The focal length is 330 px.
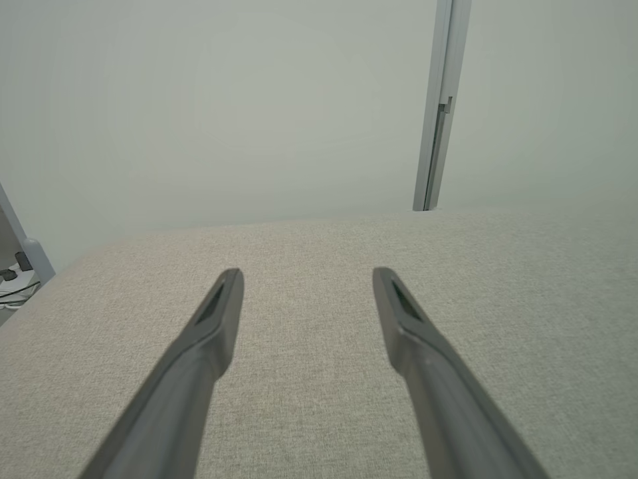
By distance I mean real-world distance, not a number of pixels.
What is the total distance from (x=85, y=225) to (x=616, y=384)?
0.98m

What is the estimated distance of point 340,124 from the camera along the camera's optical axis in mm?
730

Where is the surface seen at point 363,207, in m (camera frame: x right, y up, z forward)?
(0.111, 0.080, 0.821)

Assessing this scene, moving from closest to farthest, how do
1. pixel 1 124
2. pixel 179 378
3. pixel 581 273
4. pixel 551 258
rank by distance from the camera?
pixel 179 378 < pixel 581 273 < pixel 551 258 < pixel 1 124

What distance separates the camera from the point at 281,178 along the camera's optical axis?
30.48 inches

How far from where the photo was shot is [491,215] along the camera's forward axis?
1.605ft

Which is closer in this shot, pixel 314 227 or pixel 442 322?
pixel 442 322

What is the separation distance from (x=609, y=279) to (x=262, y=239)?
0.40 m

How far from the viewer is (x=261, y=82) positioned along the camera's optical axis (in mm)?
678

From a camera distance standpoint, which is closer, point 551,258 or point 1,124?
point 551,258

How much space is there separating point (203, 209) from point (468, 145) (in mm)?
656

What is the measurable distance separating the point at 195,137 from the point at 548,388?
733 mm

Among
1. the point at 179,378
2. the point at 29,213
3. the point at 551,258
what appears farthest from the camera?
the point at 29,213

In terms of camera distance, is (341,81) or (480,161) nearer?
(341,81)

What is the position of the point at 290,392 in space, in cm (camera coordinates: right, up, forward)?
(-2.1, -11.1, 23.1)

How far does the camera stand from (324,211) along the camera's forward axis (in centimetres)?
81.6

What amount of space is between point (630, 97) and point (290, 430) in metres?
1.03

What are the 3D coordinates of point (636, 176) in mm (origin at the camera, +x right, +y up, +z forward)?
(842, 168, 845)

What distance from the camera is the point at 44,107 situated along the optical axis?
2.155 ft

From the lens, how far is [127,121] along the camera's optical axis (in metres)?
0.69

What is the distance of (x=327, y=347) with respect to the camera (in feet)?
0.87

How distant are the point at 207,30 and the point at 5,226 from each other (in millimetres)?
1593

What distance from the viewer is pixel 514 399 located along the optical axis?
0.723 ft
